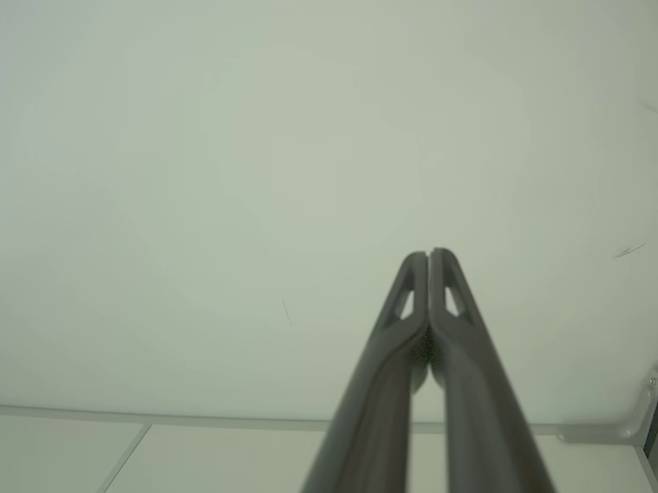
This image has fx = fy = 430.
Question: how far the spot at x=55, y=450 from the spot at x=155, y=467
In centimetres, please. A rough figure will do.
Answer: Roughly 26 cm.

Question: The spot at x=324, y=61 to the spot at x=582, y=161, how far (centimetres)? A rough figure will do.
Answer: Roughly 45 cm.

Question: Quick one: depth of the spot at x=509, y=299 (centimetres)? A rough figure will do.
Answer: Roughly 80 cm.

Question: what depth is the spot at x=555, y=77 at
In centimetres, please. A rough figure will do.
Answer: Roughly 60 cm.

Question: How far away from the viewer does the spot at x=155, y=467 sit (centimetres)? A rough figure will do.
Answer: Roughly 101 cm.

